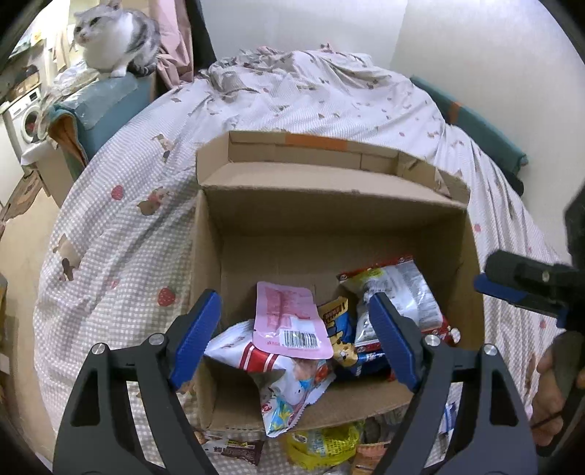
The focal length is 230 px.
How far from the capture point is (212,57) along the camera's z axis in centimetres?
80.8

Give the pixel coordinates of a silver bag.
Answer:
(395, 296)

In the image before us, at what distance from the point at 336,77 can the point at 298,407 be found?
1177 millimetres

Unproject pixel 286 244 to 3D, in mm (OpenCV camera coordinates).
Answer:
(-8, 11, 260)

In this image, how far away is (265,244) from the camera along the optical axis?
10.07 inches

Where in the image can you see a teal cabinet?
[106, 106]

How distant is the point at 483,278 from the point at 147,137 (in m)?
0.53

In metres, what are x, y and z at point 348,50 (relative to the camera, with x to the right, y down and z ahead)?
(0.368, -1.222, 1.097)

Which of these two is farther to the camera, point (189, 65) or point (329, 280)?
point (189, 65)

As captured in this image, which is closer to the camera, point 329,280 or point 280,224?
point 280,224

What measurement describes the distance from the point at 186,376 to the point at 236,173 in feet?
0.61

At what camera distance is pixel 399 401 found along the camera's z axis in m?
0.13

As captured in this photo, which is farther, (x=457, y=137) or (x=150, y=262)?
(x=457, y=137)

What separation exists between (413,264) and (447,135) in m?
0.72

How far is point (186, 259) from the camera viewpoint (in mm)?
260

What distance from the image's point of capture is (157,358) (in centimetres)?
6.0

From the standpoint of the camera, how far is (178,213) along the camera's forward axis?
29.2cm

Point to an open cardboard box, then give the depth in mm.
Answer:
[329,204], 193 mm

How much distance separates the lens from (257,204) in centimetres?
18.6

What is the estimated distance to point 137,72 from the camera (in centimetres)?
33.1

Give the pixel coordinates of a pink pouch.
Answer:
(288, 318)
